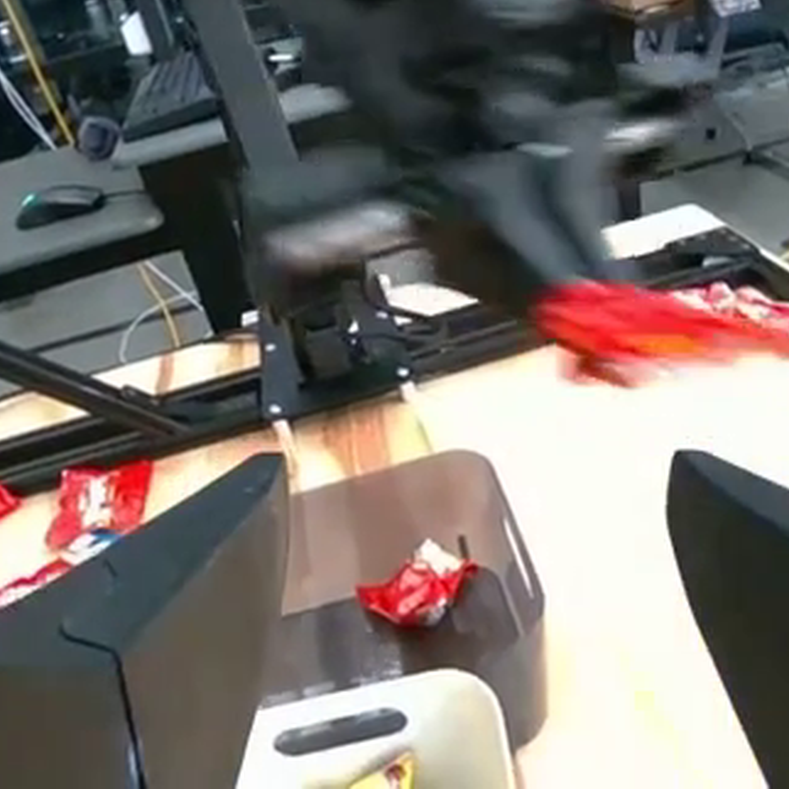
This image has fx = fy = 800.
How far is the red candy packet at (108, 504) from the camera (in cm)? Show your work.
True size ~ 7.0 cm
Edge pixels: (56, 510), (146, 501)
Apparent size = sqrt((146 - 56)**2 + (510 - 501)**2) = 90 px
Depth = focal length * true size / apparent size = 800 * 7.0 / 90 = 62.2 cm
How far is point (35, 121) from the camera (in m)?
3.295
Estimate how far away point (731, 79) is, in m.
3.163
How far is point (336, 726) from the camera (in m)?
0.334
